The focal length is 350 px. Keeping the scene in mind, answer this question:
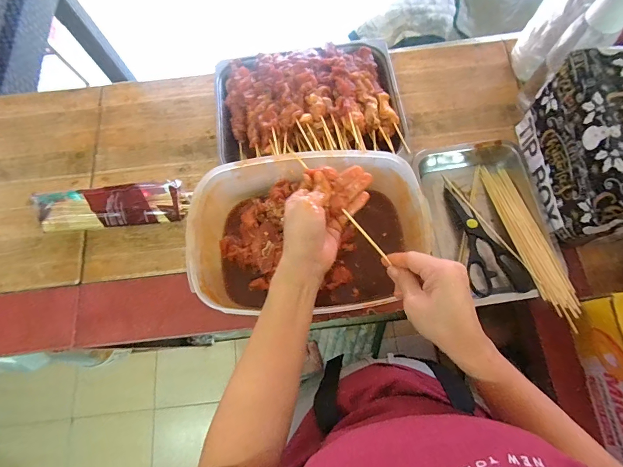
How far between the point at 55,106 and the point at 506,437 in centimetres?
85.3

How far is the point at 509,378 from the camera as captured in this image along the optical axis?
318 millimetres

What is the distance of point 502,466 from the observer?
9.09 inches

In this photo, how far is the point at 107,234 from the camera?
1.969 ft

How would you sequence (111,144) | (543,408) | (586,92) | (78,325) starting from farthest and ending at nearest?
(111,144)
(78,325)
(586,92)
(543,408)

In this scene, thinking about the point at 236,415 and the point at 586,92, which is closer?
the point at 236,415

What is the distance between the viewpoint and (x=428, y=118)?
64.4 cm

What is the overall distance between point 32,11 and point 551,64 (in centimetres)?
120.8

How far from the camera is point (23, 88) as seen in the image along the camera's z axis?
0.880 metres

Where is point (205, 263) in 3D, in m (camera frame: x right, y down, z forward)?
(-0.146, 0.041, 0.489)

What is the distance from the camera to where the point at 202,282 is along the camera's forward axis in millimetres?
467

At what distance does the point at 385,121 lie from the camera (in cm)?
59.0

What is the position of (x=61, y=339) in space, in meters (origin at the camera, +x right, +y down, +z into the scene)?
(-0.387, 0.163, 0.555)

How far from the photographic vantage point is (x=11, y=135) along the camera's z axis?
667 millimetres

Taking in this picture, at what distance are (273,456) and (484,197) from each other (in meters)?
0.492

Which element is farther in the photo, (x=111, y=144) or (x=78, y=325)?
(x=111, y=144)

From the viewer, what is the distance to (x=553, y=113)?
0.512 meters

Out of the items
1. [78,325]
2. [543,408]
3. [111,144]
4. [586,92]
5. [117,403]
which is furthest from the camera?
[117,403]

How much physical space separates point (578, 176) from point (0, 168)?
3.117 ft

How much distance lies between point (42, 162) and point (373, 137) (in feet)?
1.981

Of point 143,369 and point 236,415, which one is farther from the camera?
point 143,369

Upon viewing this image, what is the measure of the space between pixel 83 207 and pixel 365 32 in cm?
96.2

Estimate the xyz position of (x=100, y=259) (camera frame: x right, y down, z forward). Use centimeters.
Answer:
(-35.0, 4.2, 59.1)
